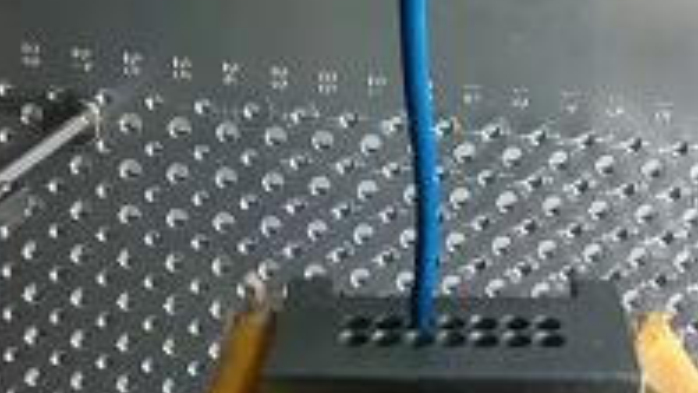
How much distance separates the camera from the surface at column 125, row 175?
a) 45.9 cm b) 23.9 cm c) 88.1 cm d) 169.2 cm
a) 45.9 cm
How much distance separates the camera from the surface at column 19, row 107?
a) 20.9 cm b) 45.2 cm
b) 45.2 cm
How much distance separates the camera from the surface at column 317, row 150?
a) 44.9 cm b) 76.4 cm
a) 44.9 cm
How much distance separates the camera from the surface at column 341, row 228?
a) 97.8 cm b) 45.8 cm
b) 45.8 cm
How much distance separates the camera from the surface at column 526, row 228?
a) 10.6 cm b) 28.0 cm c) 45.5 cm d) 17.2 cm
c) 45.5 cm
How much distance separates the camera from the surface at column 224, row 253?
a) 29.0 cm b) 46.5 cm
b) 46.5 cm
